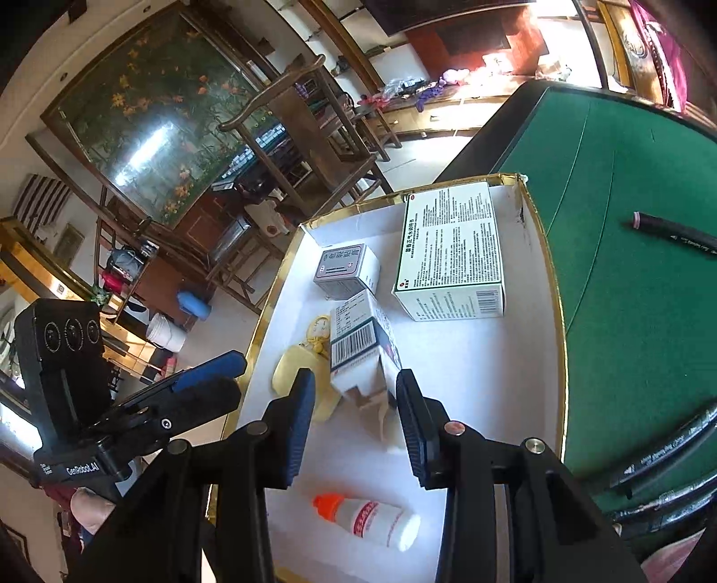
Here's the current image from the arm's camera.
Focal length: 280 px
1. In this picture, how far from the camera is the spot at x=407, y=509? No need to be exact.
0.14 m.
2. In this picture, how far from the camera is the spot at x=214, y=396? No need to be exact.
0.11 m.
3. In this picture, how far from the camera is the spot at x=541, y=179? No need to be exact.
0.22 m.
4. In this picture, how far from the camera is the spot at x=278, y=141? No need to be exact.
1.25 m.
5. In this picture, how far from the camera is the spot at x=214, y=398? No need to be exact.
0.11 m.
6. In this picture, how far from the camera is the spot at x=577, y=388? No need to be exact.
0.12 m.
